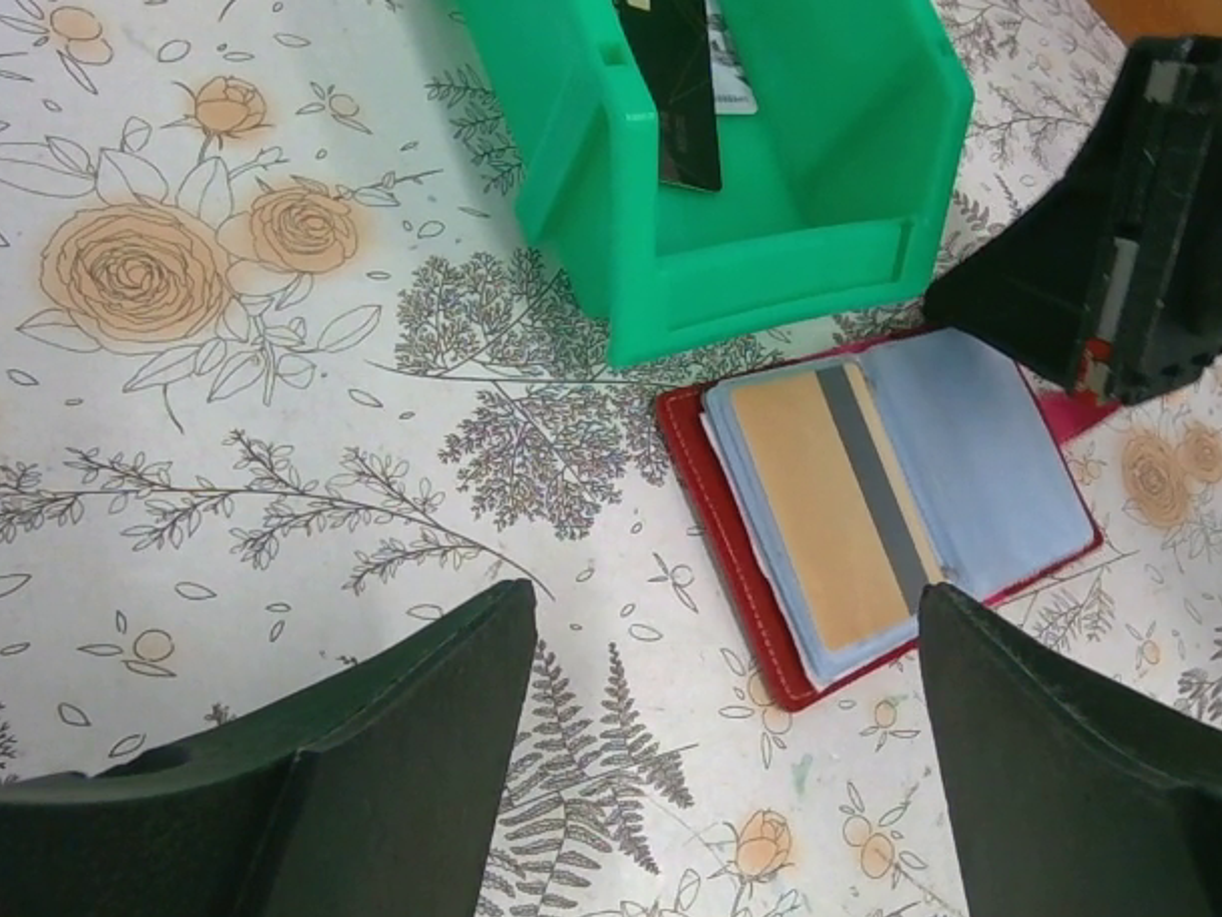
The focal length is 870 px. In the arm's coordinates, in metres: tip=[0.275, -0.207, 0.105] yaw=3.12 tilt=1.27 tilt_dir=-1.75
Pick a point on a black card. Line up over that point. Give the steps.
Black card: at (685, 61)
Where the gripper would land: (566, 676)
Offset right in the picture ≈ 0.022 m
Offset up in the picture ≈ 0.216 m
Picture right, in the arm's axes = (cos(yaw), sin(yaw)) = (cos(3.12), sin(3.12)) = (-1.000, 0.022)
Picture up, in the arm's axes = (-sin(yaw), cos(yaw)) = (-0.022, -1.000)
Move = offset right × picture right + offset up × picture up = 0.022 × (-1.000, 0.022) + 0.216 × (-0.022, -1.000) = (-0.027, -0.216) m
Target = tip + move = (0.275, -0.207) + (-0.027, -0.216) = (0.248, -0.423) m
Length of the move = √((-0.027)² + (-0.216)²) = 0.218 m
Lined up before the move (within 0.02 m)? 0.218 ≥ 0.02, so no
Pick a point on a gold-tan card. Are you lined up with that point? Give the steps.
Gold-tan card: at (851, 530)
Where the gripper would land: (566, 676)
Offset right in the picture ≈ 0.085 m
Offset up in the picture ≈ 0.050 m
Picture right, in the arm's axes = (cos(yaw), sin(yaw)) = (cos(3.12), sin(3.12)) = (-1.000, 0.022)
Picture up, in the arm's axes = (-sin(yaw), cos(yaw)) = (-0.022, -1.000)
Move = offset right × picture right + offset up × picture up = 0.085 × (-1.000, 0.022) + 0.050 × (-0.022, -1.000) = (-0.086, -0.048) m
Target = tip + move = (0.275, -0.207) + (-0.086, -0.048) = (0.189, -0.255) m
Length of the move = √((-0.086)² + (-0.048)²) = 0.098 m
Lined up (within 0.02 m)? 0.098 ≥ 0.02, so no
